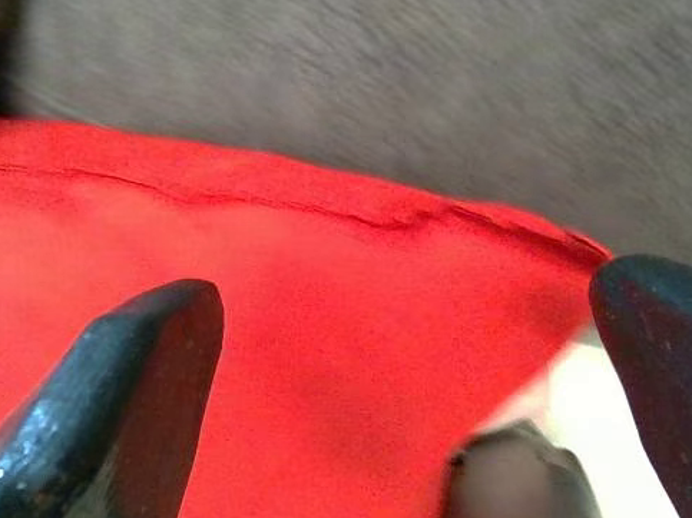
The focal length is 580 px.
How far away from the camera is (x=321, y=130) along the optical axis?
0.166 meters

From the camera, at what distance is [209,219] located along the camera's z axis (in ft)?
0.546

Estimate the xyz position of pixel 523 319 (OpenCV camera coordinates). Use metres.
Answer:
(0.043, 0.015, 0.140)

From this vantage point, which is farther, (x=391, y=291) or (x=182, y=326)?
(x=391, y=291)

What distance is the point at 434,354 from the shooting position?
14.6 cm

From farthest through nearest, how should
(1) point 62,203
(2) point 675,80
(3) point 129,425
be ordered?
1. (1) point 62,203
2. (2) point 675,80
3. (3) point 129,425

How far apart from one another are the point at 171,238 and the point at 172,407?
99 millimetres

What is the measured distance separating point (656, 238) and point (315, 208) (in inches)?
3.51

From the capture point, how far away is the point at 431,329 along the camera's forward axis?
0.478ft

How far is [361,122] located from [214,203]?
4.8 centimetres

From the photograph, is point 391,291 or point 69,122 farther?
point 69,122

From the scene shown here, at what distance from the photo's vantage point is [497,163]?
0.485 ft

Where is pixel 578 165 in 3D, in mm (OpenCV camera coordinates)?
(58, -23, 143)

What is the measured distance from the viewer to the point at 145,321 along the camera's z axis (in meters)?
0.071

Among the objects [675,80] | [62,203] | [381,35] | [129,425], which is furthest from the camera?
[62,203]

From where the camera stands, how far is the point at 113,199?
178 mm

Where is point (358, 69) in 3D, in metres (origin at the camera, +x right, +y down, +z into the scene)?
(0.003, -0.052, 0.160)

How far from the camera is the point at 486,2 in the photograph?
5.56 inches

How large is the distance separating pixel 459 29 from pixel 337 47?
0.035 m

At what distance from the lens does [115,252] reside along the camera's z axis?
168mm

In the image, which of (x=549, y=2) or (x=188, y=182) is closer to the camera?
(x=549, y=2)

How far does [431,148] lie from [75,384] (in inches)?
4.49

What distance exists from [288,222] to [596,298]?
0.286 ft
